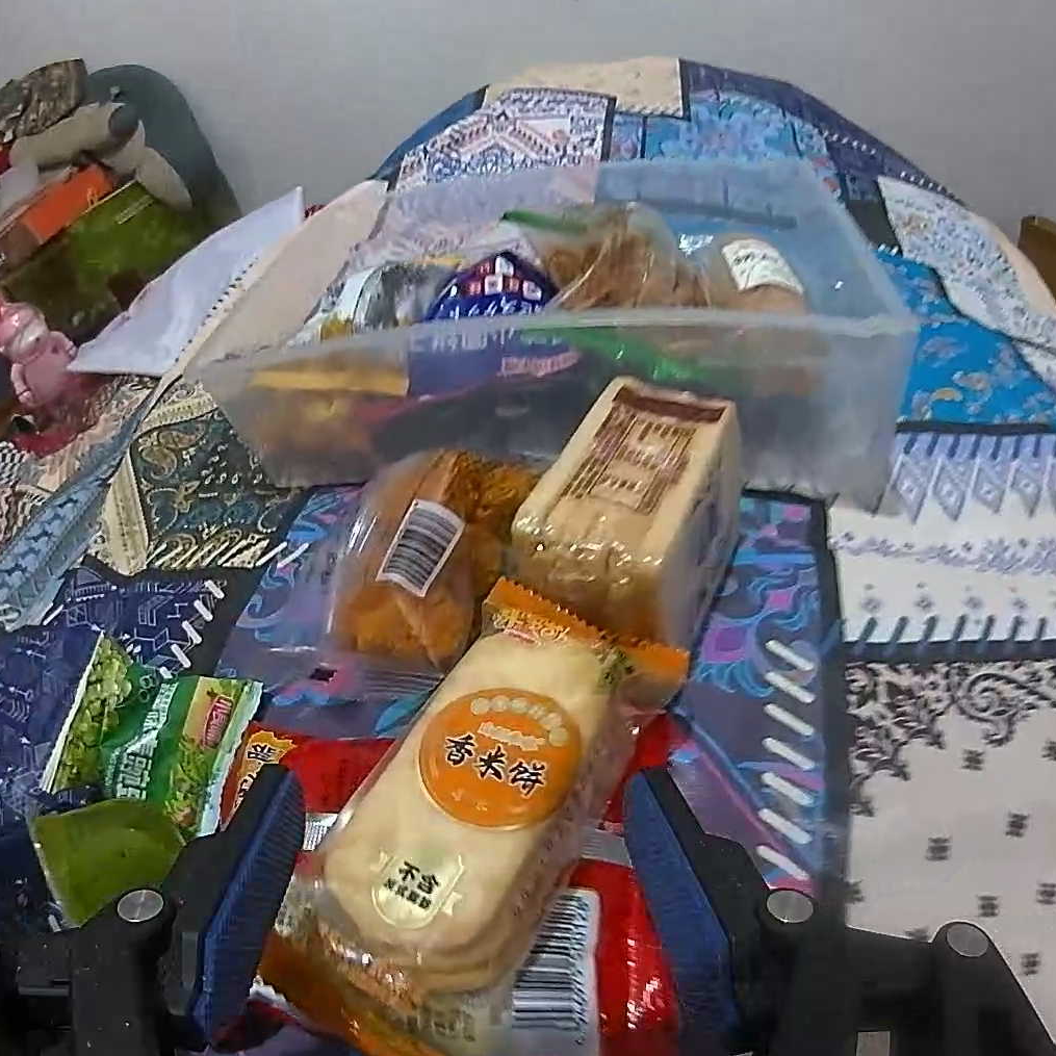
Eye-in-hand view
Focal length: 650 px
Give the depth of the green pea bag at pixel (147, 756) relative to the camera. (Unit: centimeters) 17.5 centimeters.
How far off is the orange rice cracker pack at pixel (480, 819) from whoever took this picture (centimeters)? 11.0 centimeters.
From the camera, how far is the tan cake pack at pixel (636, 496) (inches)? 5.6 inches.
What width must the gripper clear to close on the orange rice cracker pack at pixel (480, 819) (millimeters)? 41 millimeters.
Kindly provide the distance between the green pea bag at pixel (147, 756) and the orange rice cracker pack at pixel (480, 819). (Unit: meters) 0.117 meters.
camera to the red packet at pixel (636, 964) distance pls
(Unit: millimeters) 111 millimeters.
